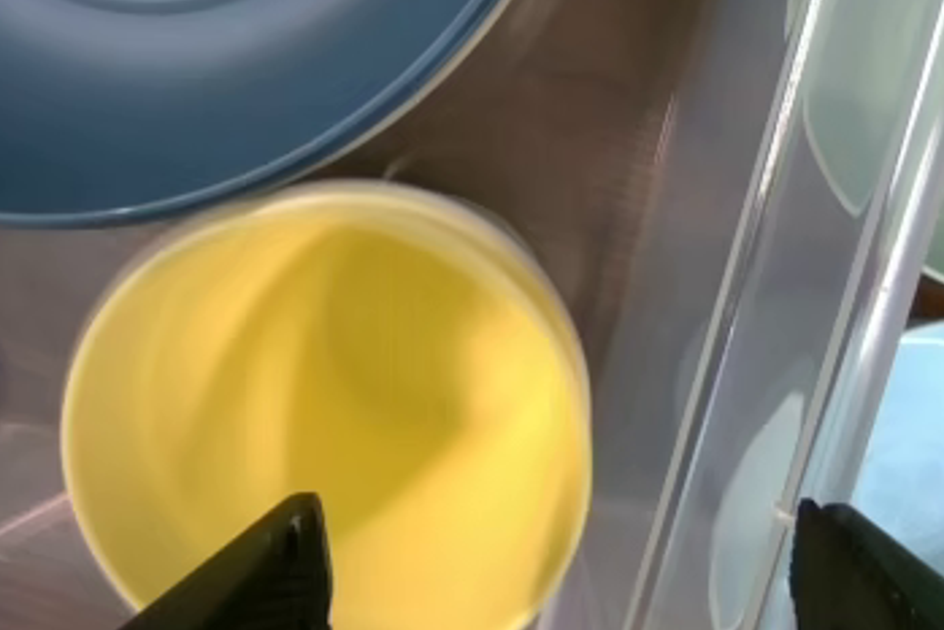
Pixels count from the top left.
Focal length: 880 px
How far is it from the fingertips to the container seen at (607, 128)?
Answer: Measured at the fingertips, my distance to the container seen at (607, 128) is 0.147 metres.
